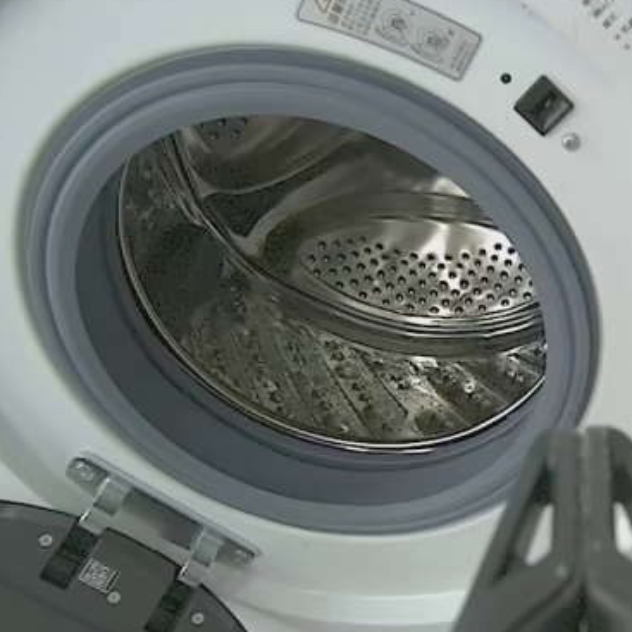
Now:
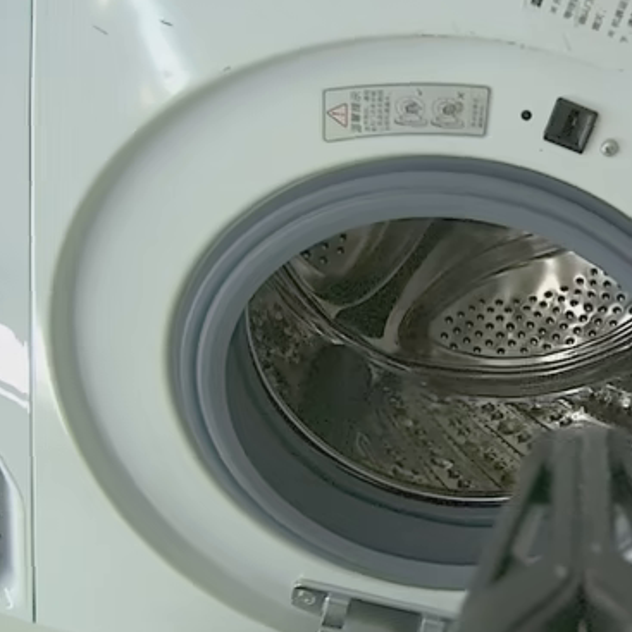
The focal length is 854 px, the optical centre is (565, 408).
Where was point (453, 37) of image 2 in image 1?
out of view
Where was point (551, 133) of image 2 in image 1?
[522, 105]
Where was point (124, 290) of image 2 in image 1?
[13, 81]
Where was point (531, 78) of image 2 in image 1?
[525, 45]
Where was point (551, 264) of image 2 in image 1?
[443, 229]
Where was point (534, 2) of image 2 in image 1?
out of view
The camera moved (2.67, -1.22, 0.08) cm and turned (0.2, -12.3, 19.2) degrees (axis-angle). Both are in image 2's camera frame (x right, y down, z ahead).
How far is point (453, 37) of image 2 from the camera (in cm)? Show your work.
Same point in image 1: out of view, so can't triangulate
Depth by eye: about 38.8 cm
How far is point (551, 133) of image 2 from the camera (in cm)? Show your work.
Same point in image 1: (522, 105)
Lens distortion: small
Corrected for the turn = (522, 105) rotated by (-0.2, 12.3, -19.2) degrees = (606, 109)
Disparity in x = 606 - 551 = 55 px
Pixels from centre = 606 - 565 = 41 px
Depth = (focal length * move right - pixels from centre * move ahead) / disparity = (854 * 2.67 - 41 * 0.08) / 55 = (2280.18 - 3.28) / 55 = 2276.9 / 55 = 41.4 cm
